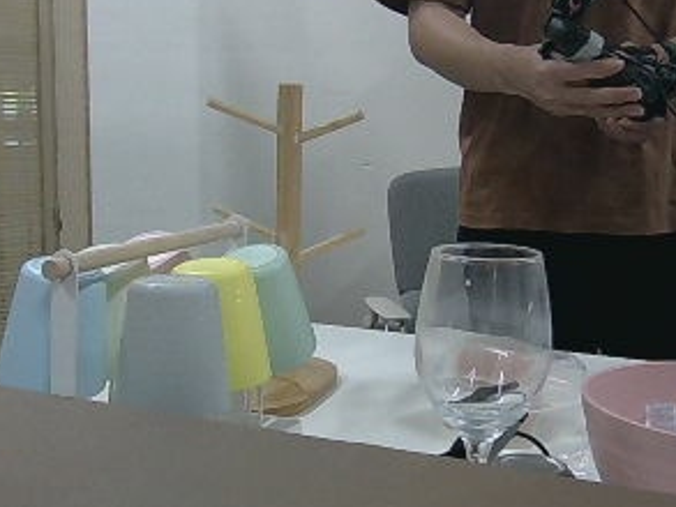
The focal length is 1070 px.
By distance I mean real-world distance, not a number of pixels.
### Kindly provide the distance between the point at x=522, y=77 and the point at x=640, y=14.
0.17 m.

### Can you tell me which is farther away, the point at x=68, y=192 or the point at x=437, y=35?
The point at x=68, y=192.

### how about the point at x=564, y=201, is it farther than 1 m from the camera
(Y/N)
Y.

### Quick one: depth of the point at x=640, y=14?
1.36 m.

### Check if the point at x=559, y=164 is closer to camera than the point at x=437, y=206. (Y/N)
Y.

### Give an estimate of the distance between the point at x=437, y=206 and the point at x=437, y=35.
0.72 m.

### What's the spatial distance between the point at x=564, y=201 and the point at x=68, y=192?
1.00 m.

### I want to know how far the point at x=522, y=77 is from the camera.
1.35 m.

